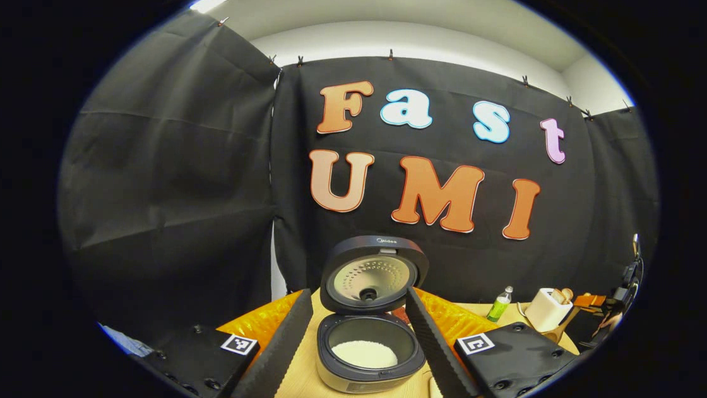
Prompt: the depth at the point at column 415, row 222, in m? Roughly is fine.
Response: It's about 0.84 m away.

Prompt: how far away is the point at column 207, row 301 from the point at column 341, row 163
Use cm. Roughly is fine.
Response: Approximately 94 cm.

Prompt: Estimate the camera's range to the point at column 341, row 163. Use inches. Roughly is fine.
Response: I'd estimate 36 in.

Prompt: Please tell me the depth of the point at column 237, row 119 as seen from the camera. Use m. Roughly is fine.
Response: That's 0.76 m.

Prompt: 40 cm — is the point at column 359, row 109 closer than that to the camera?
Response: nope

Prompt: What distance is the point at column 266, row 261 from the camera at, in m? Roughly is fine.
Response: About 1.02 m.

